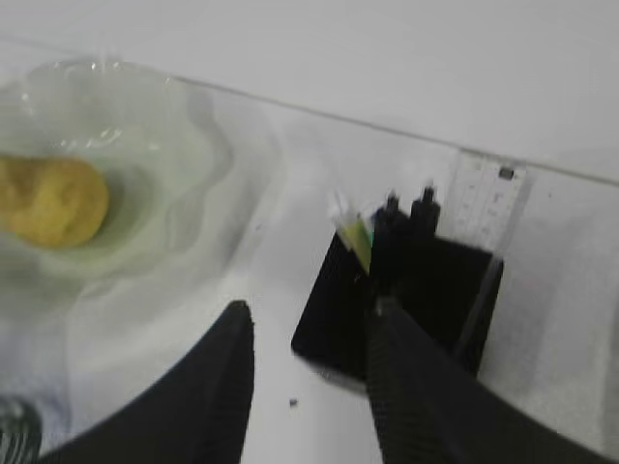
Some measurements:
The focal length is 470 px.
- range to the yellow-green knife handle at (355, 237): 209 millimetres
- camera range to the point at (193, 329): 320 millimetres
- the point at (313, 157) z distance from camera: 363 millimetres
